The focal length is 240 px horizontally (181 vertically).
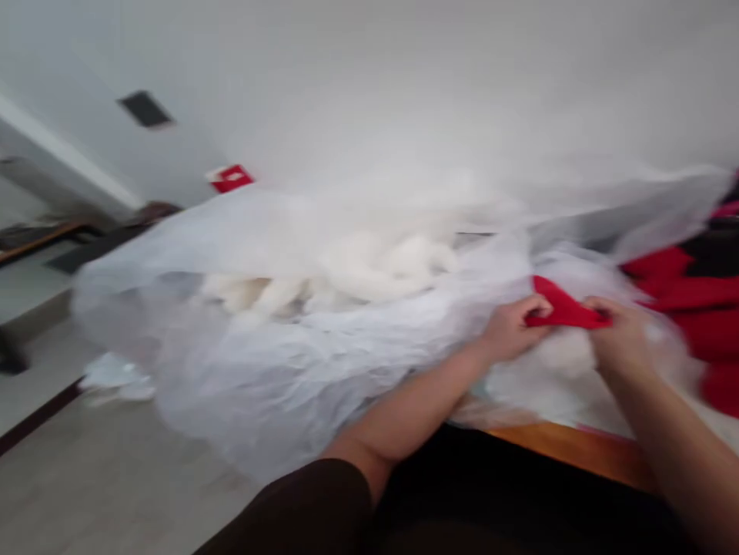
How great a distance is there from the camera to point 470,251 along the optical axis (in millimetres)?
420

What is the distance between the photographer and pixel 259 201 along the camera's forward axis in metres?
0.49

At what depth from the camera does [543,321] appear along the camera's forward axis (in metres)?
0.27

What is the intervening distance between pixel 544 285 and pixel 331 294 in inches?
13.24

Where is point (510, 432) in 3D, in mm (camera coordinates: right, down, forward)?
(170, 247, 280)

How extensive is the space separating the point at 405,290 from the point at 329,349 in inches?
6.68

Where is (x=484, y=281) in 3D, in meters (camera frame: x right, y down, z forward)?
(0.184, 0.008, 0.375)

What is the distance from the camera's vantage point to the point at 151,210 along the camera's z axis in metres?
1.43

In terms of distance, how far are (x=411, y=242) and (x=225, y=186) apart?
0.75 meters

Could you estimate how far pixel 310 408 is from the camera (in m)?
0.35

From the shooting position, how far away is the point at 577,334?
250mm

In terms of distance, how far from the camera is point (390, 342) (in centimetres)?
34.2

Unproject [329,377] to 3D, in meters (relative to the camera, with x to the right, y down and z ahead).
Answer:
(-0.058, 0.194, 0.362)

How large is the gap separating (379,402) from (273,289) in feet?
1.00

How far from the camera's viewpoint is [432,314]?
338mm

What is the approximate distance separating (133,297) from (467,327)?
0.59 m

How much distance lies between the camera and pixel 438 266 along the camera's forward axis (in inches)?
14.80

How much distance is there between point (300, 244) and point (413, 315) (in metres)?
0.28
